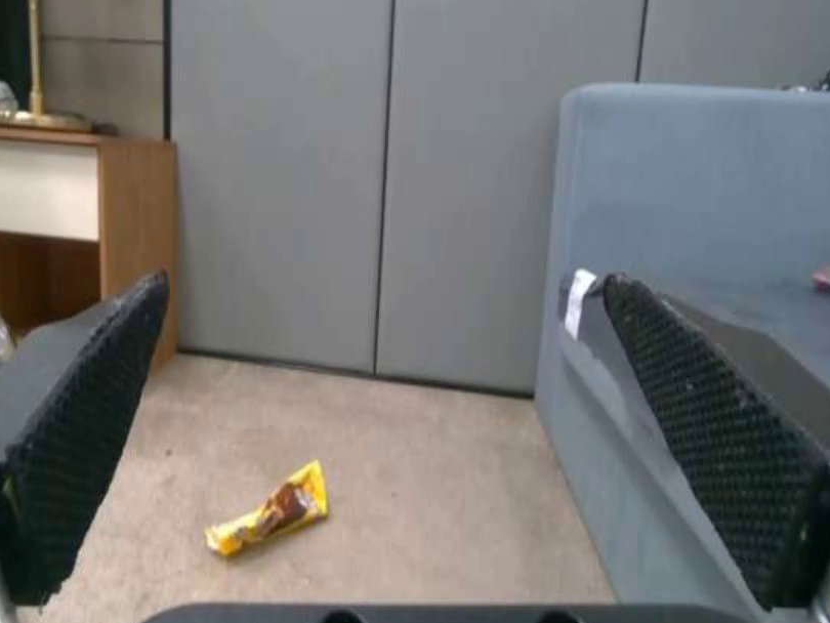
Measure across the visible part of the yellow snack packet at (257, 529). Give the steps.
Real size ≈ 18.9 cm
Opposite edges: (219, 554), (326, 484)
Apparent size = sqrt((326 - 219)^2 + (554 - 484)^2) = 128 px
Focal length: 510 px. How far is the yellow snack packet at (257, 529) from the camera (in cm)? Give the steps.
Distance from the camera = focal length * real size / apparent size = 510 * 18.9 / 128 = 75.3 cm
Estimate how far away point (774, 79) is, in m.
1.051
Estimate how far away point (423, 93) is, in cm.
119.1
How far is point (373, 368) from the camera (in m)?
1.338
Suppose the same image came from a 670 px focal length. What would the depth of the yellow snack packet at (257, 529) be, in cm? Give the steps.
Distance from the camera = focal length * real size / apparent size = 670 * 18.9 / 128 = 98.9 cm
